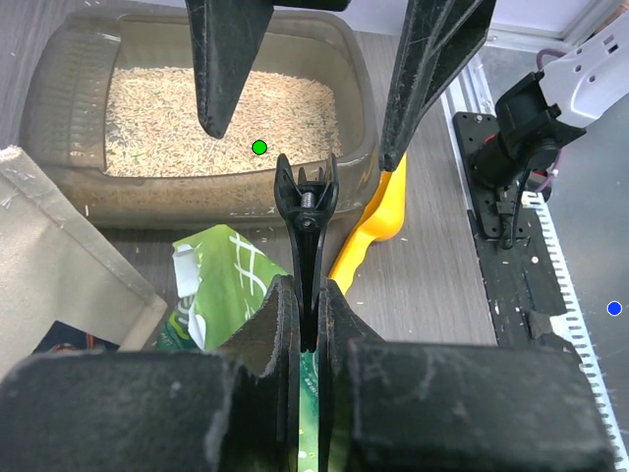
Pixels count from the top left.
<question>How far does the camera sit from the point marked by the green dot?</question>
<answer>465 millimeters</answer>
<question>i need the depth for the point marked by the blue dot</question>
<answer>495 millimeters</answer>
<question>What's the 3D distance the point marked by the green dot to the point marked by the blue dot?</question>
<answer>500 millimeters</answer>
